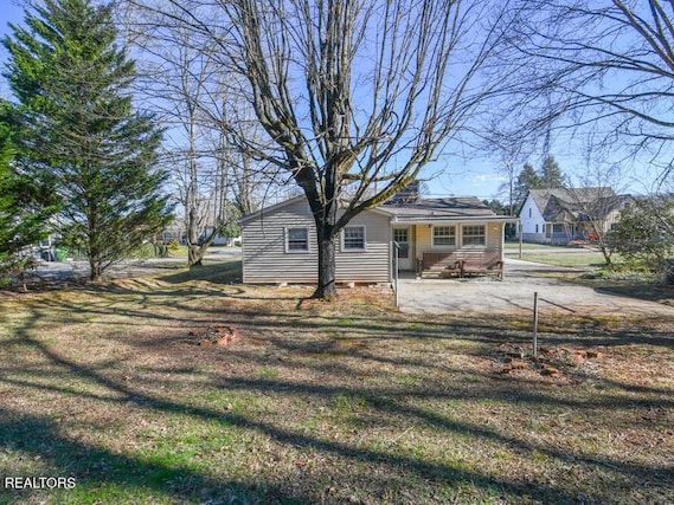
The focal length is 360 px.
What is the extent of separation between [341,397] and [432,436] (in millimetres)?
1066

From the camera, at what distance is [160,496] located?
2.26m

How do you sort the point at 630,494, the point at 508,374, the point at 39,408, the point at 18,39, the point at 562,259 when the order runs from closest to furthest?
the point at 630,494, the point at 39,408, the point at 508,374, the point at 18,39, the point at 562,259

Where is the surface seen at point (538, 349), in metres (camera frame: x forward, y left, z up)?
(5.03, -2.84, -1.37)

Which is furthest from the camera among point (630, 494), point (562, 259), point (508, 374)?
point (562, 259)

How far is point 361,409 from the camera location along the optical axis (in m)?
3.40

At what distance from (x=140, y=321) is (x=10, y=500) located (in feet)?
17.7

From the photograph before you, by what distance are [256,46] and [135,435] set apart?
6981 mm

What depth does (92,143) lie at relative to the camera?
9559 millimetres

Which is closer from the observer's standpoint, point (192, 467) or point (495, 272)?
point (192, 467)

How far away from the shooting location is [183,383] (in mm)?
4093

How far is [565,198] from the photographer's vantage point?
3525 cm

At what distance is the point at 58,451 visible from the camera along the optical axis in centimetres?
280

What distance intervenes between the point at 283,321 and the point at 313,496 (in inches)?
200

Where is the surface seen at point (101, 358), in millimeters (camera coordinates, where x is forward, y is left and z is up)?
(5016, 3181, -1442)

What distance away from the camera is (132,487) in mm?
2352

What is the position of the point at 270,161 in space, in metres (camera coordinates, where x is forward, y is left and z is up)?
(7.76, 1.40, 1.94)

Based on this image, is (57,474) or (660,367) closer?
(57,474)

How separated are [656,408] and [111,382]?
18.3 ft

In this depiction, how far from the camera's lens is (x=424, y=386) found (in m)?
3.91

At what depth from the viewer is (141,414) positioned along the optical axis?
336 cm

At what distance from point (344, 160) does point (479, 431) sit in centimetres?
650

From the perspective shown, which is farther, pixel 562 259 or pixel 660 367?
pixel 562 259
